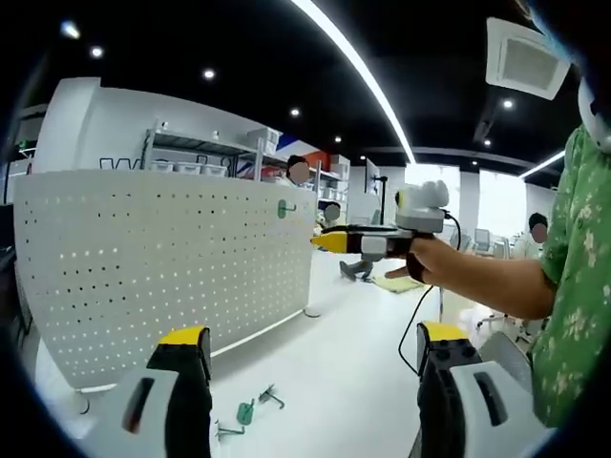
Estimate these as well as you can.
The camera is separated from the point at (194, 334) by 9 cm.
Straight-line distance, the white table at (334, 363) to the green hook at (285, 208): 38 cm.
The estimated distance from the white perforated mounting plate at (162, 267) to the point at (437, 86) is 332 cm.
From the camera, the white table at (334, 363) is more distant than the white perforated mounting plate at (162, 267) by 12 cm.
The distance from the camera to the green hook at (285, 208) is 48 cm.
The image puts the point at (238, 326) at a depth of 40 cm.
